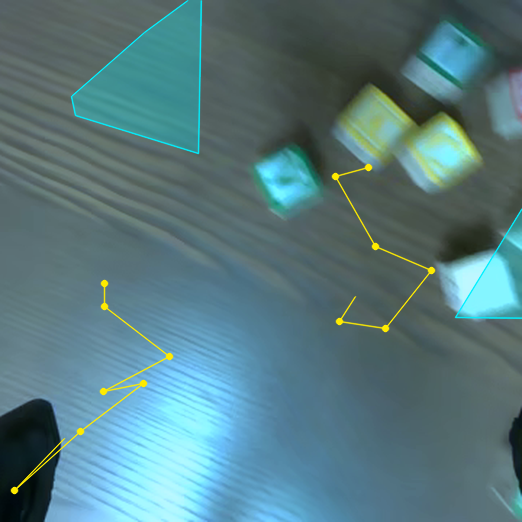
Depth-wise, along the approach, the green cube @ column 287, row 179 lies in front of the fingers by 7.6 inches.
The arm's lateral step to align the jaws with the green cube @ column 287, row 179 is 0.2 inches to the right.
